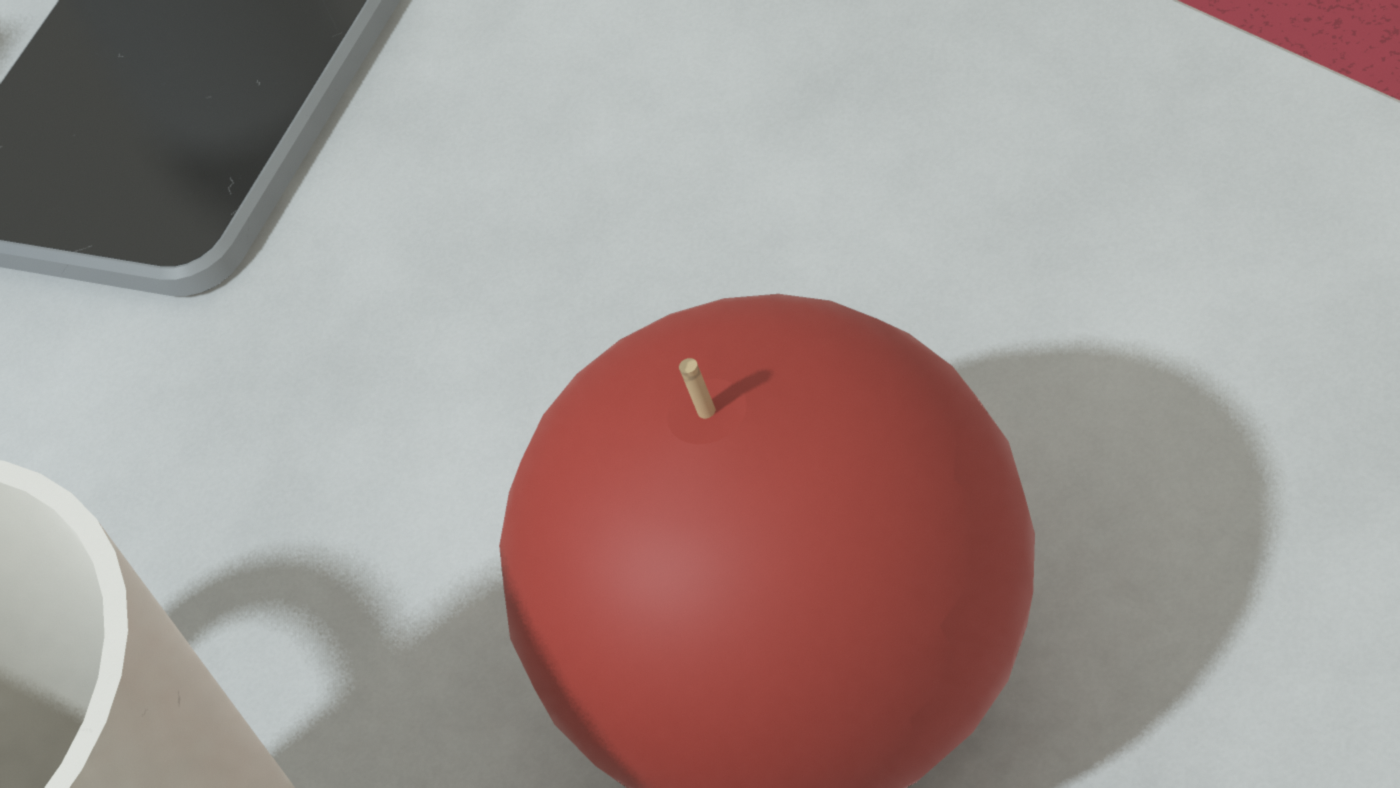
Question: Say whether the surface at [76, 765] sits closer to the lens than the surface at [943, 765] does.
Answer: yes

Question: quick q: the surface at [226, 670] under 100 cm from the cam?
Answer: yes

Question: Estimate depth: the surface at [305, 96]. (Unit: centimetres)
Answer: 52.0 cm

